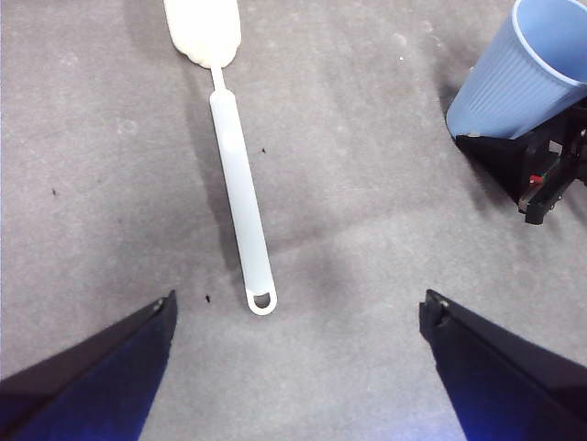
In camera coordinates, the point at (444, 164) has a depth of 35.6 cm.
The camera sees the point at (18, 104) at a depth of 29.4 cm.
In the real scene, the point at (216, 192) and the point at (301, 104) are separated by 10.9 cm, point to point.
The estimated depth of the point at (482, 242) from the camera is 33.5 cm.
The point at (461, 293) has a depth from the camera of 31.4 cm.
